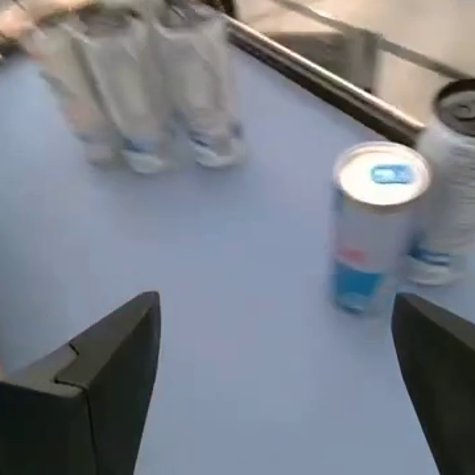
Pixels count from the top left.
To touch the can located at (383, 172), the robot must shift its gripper 71 mm right, 4 mm up and 151 mm forward.
